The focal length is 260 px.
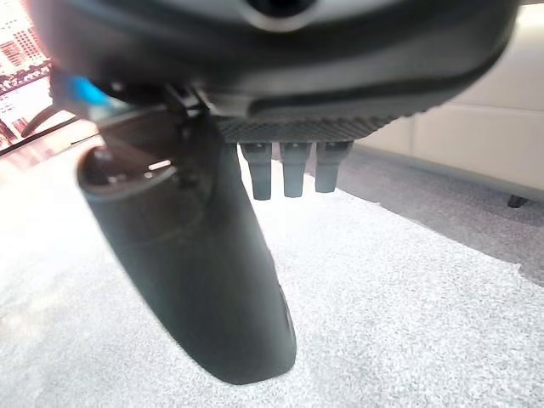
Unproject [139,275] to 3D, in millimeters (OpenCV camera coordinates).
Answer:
(-32, 16, 62)

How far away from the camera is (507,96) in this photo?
1.246 ft

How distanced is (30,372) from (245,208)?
0.85 meters

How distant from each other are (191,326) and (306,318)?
1.461 feet

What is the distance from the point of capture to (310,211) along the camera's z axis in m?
0.71

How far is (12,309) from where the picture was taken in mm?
805

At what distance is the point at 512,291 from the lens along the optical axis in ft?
1.29

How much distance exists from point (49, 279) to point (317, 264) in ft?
2.98

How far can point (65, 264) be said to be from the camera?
0.89 metres

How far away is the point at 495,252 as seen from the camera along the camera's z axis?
45.0cm

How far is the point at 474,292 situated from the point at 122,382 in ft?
2.15

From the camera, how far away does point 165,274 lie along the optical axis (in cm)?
6.1

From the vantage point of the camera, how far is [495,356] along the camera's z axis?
1.118ft

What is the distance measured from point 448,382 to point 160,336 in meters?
0.53

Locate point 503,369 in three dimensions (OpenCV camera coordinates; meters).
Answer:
(0.303, 0.206, 0.328)

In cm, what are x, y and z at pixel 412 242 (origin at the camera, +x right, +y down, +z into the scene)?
(28.8, 6.3, 52.3)

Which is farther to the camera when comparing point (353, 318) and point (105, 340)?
point (105, 340)

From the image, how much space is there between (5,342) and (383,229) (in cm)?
104.9

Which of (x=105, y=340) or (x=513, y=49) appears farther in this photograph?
(x=105, y=340)

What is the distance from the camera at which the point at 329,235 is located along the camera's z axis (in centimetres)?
61.6

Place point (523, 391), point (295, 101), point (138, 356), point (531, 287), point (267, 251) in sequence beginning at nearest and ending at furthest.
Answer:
point (295, 101)
point (267, 251)
point (523, 391)
point (531, 287)
point (138, 356)

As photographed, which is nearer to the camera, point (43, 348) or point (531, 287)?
point (531, 287)

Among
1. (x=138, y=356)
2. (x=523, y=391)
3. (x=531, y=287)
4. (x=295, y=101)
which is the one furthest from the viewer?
(x=138, y=356)
